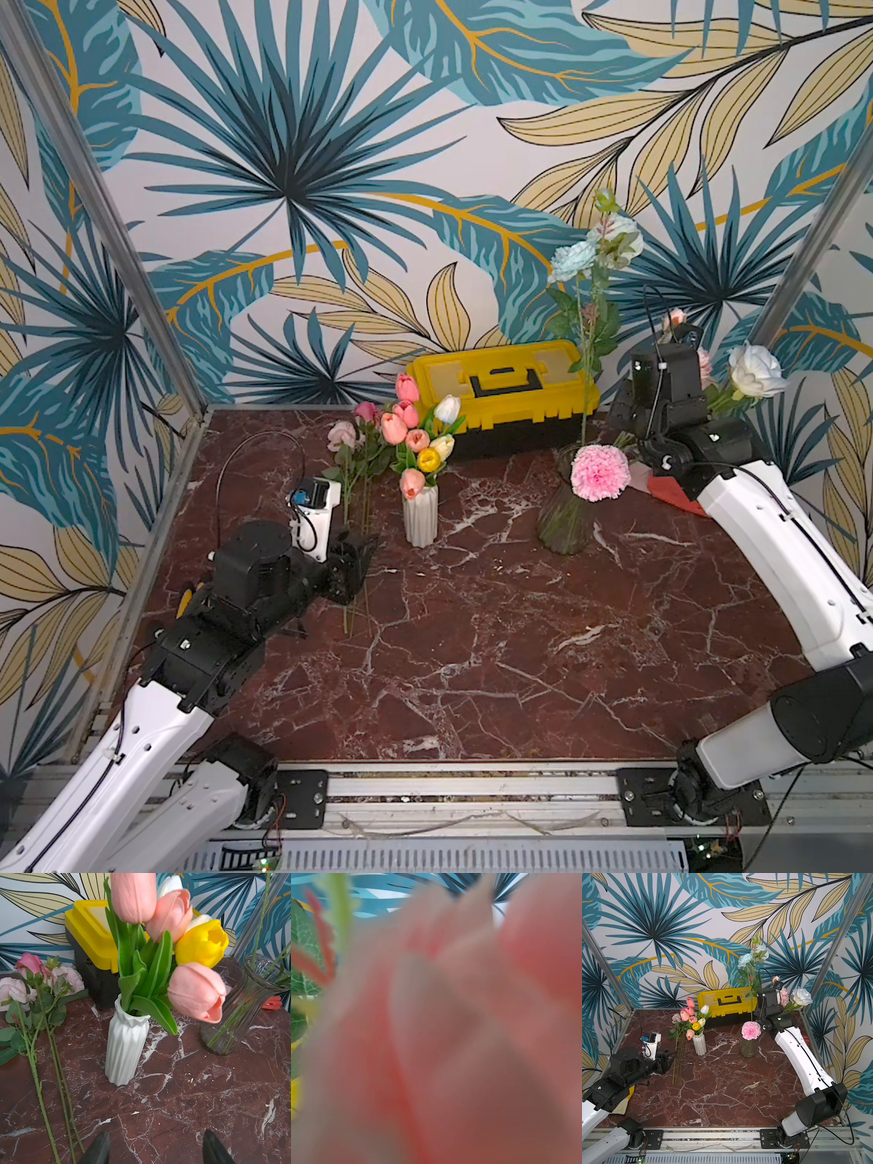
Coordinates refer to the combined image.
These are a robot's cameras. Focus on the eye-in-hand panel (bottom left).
The Euclidean distance from the gripper fingertips to the laid roses located at (33, 983) is 43.5 cm.
